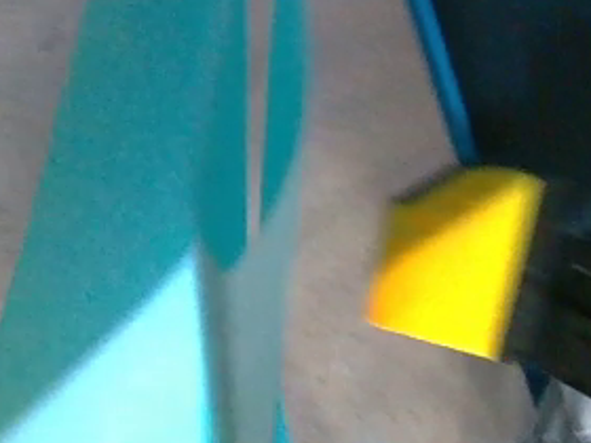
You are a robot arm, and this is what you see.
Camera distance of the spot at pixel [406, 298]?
0.23 m
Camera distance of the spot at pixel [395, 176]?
0.53 m
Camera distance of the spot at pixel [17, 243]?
0.25 m
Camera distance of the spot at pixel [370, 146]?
0.51 m
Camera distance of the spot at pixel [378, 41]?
0.56 m
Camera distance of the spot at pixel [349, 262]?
0.45 m
